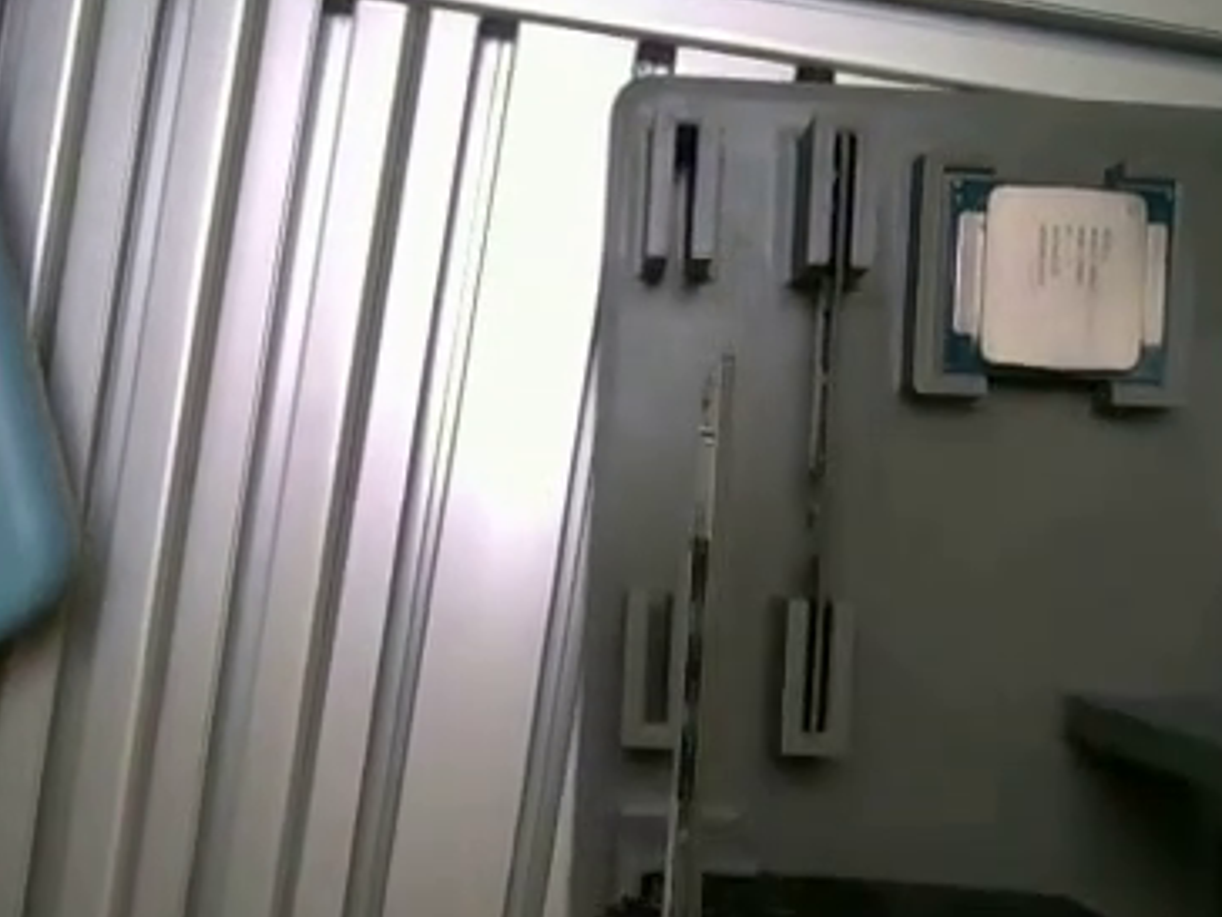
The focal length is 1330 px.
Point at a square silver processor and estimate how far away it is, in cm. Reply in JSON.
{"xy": [1055, 267], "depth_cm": 30.3}
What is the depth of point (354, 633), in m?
0.33
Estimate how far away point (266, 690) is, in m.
0.33
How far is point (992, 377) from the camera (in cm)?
31.6
